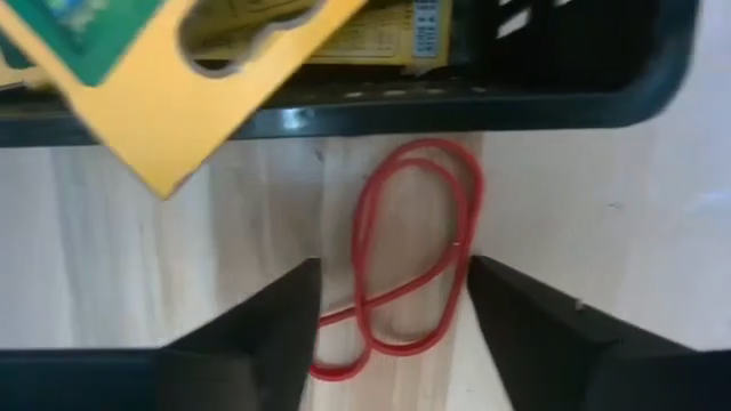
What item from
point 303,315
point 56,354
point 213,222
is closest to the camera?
point 56,354

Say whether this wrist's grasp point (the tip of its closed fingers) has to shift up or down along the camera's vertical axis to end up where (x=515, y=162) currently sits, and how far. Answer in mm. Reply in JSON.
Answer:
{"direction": "up", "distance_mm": 31}

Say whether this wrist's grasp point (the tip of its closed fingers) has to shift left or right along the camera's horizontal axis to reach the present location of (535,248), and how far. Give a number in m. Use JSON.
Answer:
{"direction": "right", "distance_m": 0.034}

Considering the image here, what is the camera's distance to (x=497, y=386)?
0.11 metres

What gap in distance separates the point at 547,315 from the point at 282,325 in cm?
5.0

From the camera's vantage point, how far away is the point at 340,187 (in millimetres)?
99

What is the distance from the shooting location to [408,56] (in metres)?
0.08

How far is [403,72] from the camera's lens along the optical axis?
8.4 cm

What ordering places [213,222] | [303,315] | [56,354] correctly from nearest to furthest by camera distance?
1. [56,354]
2. [303,315]
3. [213,222]

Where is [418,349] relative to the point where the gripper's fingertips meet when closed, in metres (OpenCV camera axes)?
(0.005, 0.022, -0.003)

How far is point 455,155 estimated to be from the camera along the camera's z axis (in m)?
0.09

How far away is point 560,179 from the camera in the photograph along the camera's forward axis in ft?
0.30

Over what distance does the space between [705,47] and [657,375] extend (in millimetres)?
77

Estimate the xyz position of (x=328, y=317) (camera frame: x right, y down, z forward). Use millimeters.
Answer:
(-12, 32, 109)

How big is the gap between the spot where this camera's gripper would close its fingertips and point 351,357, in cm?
3.1

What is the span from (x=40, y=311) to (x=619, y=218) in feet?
0.58

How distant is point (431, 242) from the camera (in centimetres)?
10.0

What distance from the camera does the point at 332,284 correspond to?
107mm

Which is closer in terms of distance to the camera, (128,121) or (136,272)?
(128,121)

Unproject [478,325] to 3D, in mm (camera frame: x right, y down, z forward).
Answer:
(31, 33, 106)

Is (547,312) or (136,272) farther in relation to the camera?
(136,272)

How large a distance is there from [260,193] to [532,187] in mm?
72

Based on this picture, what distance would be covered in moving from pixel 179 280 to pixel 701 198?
143mm

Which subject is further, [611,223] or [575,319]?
[611,223]

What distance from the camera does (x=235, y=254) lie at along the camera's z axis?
108 millimetres

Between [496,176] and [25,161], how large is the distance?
0.13 metres

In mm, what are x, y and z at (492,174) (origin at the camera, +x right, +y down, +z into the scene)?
(32, -9, 94)
